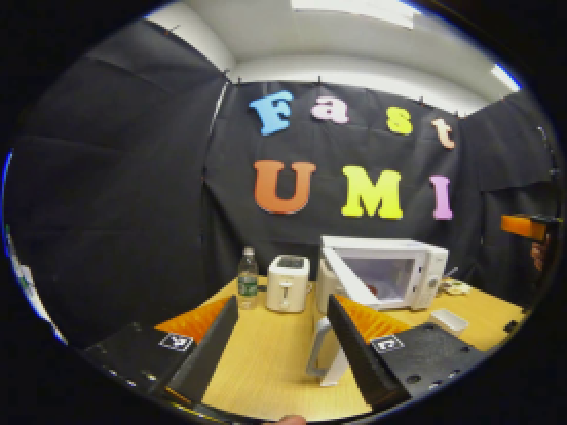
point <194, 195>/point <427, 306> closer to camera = point <427, 306>
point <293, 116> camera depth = 911 mm
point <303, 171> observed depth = 902 mm
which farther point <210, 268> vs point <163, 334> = point <210, 268>
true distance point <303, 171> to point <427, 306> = 846 mm
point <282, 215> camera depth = 899 mm
